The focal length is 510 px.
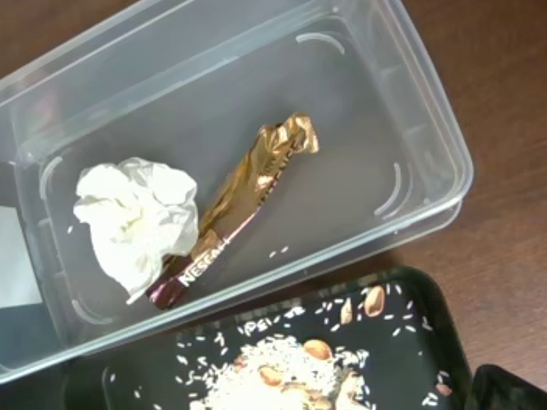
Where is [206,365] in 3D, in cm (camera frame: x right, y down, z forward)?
(-5.0, 11.9, 37.3)

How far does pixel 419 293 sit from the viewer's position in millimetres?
351

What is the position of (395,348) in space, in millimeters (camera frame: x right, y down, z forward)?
(81, 97, 350)

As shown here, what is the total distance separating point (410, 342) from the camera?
349mm

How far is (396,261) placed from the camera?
0.36 meters

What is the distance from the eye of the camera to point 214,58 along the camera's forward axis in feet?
1.29

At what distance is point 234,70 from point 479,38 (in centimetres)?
17.6

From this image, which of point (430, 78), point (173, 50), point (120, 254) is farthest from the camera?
point (173, 50)

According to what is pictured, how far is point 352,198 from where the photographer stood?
1.202ft

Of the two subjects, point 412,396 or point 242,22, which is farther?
point 242,22

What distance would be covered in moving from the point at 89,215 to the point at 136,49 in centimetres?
12.1

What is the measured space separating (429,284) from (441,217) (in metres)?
0.05

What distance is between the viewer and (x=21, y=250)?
0.38 m

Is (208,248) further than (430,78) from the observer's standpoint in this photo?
Yes

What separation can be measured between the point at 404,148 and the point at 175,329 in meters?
0.21

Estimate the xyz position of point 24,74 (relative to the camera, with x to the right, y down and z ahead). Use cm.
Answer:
(-16.5, -8.7, 32.0)

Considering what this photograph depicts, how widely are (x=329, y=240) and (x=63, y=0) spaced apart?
0.32 m

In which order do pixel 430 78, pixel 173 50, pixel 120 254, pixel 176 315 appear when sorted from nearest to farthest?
pixel 430 78 < pixel 176 315 < pixel 120 254 < pixel 173 50

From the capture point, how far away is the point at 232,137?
1.276 ft

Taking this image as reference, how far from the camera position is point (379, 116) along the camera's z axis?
14.59 inches

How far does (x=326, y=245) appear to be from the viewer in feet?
1.20

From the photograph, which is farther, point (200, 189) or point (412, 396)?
point (200, 189)
